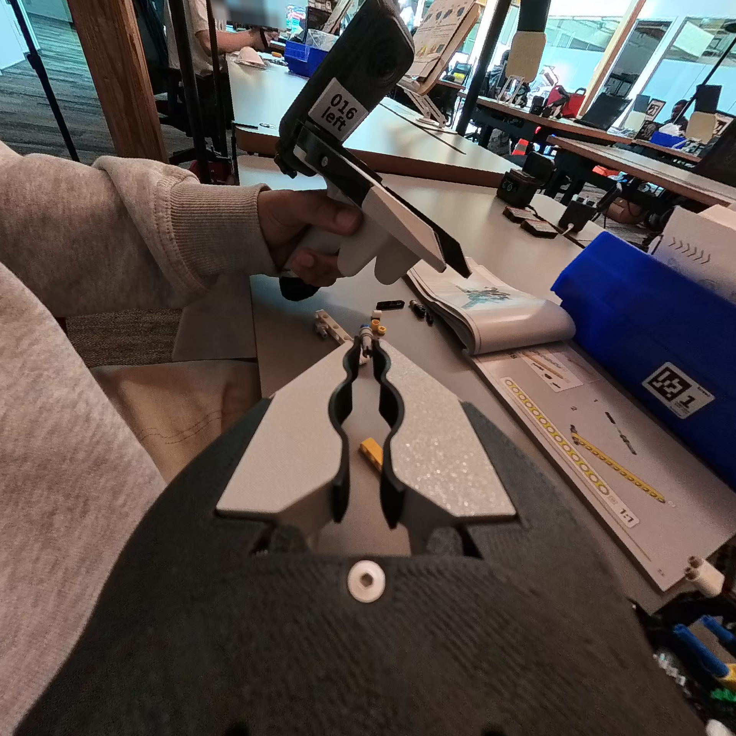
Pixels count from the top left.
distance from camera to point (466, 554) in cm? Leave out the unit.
6.0
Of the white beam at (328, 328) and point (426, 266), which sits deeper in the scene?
point (426, 266)
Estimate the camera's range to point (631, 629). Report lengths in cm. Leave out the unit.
4.8
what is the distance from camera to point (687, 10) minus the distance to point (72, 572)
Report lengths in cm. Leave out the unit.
471.6
